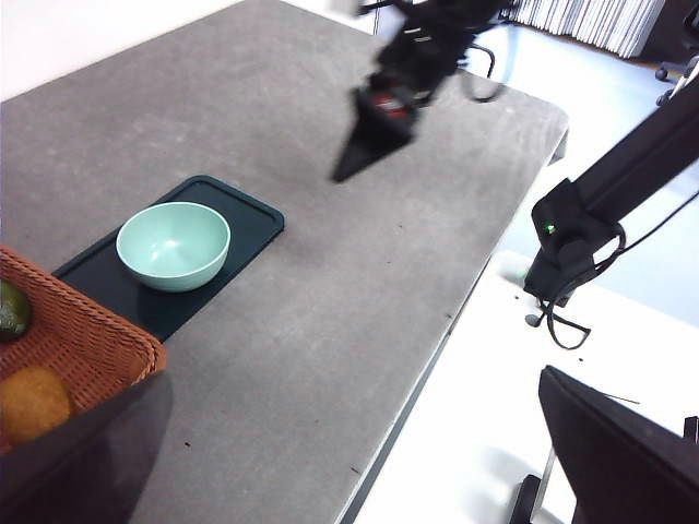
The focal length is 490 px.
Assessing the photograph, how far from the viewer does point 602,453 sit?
0.310 ft

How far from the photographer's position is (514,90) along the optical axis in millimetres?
1020

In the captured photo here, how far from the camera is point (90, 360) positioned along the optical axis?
1.628ft

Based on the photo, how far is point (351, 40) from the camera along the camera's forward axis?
1.078 m

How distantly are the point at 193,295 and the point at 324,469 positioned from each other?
25.1cm

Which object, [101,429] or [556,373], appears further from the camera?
[556,373]

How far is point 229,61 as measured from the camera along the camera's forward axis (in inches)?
37.51

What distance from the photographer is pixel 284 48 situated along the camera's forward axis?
3.340ft

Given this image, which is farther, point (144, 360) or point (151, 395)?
point (144, 360)

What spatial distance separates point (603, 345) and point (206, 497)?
0.466 m

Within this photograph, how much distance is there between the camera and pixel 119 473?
0.100 m

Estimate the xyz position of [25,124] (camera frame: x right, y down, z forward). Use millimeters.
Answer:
(-503, -209, 752)

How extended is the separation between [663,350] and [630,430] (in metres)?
0.607

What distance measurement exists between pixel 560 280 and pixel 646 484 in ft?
1.794

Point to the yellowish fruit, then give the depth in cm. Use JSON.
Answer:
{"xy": [33, 403], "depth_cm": 41.6}

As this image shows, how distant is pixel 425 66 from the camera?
1.486ft

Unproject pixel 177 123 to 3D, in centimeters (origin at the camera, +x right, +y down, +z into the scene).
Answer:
(-29.0, -22.4, 80.0)

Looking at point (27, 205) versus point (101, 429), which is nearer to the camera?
point (101, 429)
